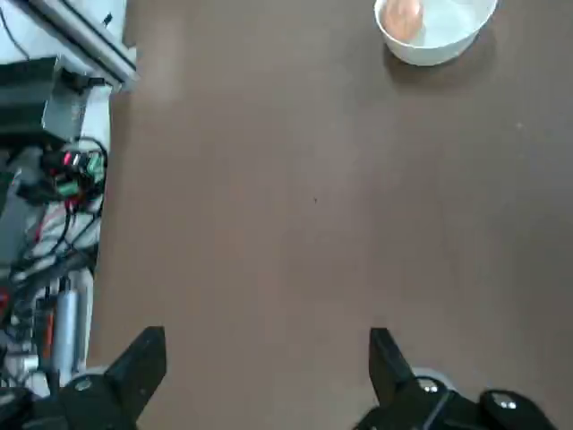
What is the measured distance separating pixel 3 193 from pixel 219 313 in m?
0.33

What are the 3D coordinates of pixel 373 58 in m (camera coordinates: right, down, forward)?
(0.104, -0.196, 0.419)

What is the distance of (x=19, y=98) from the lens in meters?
0.48

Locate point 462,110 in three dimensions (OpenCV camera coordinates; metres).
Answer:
(0.191, -0.120, 0.378)

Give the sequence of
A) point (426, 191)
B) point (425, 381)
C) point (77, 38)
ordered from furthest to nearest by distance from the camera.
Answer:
point (77, 38) > point (426, 191) > point (425, 381)

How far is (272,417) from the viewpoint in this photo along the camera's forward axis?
35.9 centimetres

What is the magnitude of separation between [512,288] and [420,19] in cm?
31.2

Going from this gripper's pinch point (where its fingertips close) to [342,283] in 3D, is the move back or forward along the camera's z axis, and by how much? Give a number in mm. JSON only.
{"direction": "forward", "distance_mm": 215}

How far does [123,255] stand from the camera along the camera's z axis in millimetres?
451

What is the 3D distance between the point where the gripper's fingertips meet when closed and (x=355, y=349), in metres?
0.23

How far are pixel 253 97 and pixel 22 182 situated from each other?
13.33 inches

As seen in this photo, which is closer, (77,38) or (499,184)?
(499,184)

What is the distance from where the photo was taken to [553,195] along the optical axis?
337 mm

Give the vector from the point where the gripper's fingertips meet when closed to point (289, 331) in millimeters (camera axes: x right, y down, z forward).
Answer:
(10, 69, 218)

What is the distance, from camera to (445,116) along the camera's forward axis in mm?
381

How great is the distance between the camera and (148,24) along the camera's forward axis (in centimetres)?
53.1

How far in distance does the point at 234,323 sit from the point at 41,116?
38.0cm

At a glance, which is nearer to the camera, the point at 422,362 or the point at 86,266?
the point at 422,362

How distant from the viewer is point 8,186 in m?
0.46

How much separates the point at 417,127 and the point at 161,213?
329 mm

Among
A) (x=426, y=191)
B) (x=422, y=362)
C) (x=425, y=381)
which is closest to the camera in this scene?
(x=425, y=381)

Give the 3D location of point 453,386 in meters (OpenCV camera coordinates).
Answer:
(0.156, 0.157, 0.324)

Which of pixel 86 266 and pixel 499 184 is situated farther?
pixel 86 266

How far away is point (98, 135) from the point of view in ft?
1.67

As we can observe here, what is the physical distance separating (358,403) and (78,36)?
0.55 metres

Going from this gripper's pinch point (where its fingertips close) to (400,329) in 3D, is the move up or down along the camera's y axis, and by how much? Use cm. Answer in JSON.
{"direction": "down", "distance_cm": 5.9}

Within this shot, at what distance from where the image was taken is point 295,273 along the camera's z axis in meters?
0.39
